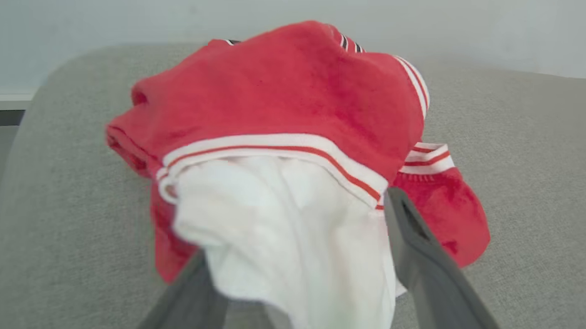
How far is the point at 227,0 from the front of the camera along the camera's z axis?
0.472 metres

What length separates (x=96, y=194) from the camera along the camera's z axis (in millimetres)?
202

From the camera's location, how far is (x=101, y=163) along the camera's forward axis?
0.214m

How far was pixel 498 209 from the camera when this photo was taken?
0.240 metres

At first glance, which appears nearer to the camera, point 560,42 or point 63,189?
point 63,189

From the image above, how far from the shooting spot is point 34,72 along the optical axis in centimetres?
50.7

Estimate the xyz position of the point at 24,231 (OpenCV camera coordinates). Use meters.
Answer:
(-0.158, 0.040, 0.194)

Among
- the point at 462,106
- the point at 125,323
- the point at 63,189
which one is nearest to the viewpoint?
the point at 125,323

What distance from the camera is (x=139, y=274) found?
176 millimetres

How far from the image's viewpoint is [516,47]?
2.198 feet

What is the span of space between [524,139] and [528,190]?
74 mm

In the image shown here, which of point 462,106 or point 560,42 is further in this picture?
point 560,42

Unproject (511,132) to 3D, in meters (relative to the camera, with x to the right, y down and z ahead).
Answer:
(0.235, -0.033, 0.305)

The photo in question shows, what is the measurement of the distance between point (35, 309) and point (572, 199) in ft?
1.348

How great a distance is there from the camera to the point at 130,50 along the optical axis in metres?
0.296

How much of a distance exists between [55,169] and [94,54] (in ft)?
0.434

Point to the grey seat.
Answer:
(584, 207)

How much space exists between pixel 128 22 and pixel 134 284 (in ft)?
1.438

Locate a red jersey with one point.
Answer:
(290,95)
